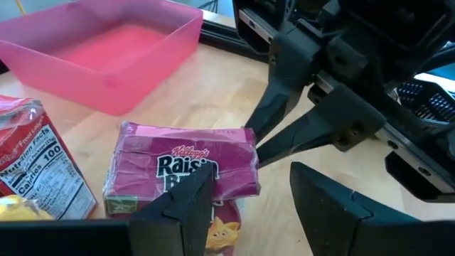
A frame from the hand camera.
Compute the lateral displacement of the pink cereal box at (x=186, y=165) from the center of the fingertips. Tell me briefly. Estimate: 0.030 metres left.
